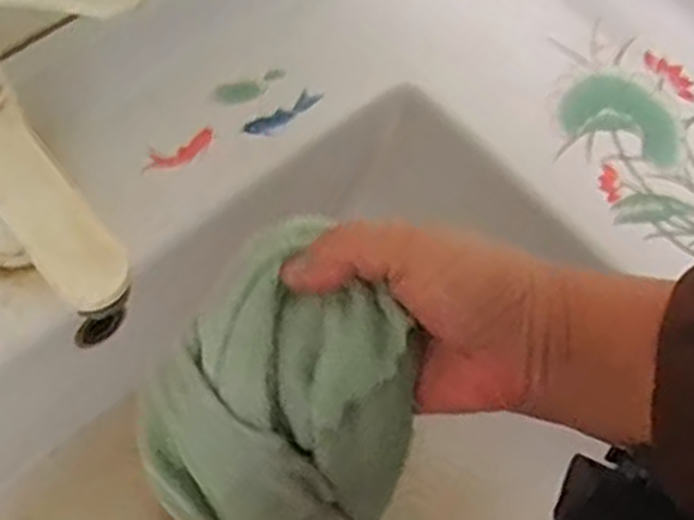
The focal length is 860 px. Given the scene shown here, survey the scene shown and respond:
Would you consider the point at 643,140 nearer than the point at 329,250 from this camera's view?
No

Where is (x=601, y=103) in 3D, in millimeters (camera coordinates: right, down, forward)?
(151, -92, 524)

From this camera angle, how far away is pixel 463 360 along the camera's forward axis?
33.8 centimetres

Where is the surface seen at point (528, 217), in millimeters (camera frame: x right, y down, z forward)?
(103, -23, 497)

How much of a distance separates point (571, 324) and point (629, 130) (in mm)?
233

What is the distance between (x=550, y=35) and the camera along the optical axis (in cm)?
53.7

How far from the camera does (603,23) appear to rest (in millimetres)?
537

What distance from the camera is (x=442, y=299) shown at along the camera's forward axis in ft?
1.07

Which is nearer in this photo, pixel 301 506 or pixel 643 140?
pixel 301 506

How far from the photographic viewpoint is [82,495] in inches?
20.33

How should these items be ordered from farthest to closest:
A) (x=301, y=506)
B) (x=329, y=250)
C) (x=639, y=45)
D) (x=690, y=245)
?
(x=639, y=45)
(x=690, y=245)
(x=301, y=506)
(x=329, y=250)

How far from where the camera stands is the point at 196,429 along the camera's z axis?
1.139ft

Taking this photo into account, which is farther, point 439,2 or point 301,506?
point 439,2

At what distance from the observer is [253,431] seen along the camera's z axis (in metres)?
0.34

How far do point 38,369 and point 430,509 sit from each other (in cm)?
25.1

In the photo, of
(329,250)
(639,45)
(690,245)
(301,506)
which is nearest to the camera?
(329,250)

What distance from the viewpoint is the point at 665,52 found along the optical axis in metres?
0.53

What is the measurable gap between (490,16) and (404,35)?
0.188 feet

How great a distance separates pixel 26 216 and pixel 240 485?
0.14 meters

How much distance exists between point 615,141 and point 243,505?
11.98 inches

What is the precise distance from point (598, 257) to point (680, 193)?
2.51 inches

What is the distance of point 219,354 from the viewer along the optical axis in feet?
1.12

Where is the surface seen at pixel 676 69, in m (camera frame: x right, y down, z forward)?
(0.195, -0.112, 0.527)
